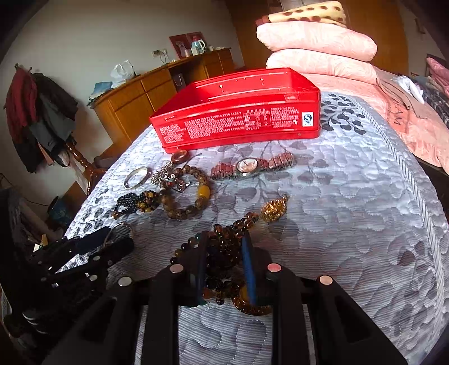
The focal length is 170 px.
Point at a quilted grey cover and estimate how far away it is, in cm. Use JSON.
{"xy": [365, 221], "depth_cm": 11.6}
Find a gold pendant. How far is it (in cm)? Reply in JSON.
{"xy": [272, 210], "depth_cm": 14.9}
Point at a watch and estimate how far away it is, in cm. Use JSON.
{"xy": [250, 166], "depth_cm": 19.1}
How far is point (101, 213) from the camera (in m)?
0.219
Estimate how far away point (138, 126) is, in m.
1.428
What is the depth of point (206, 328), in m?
0.096
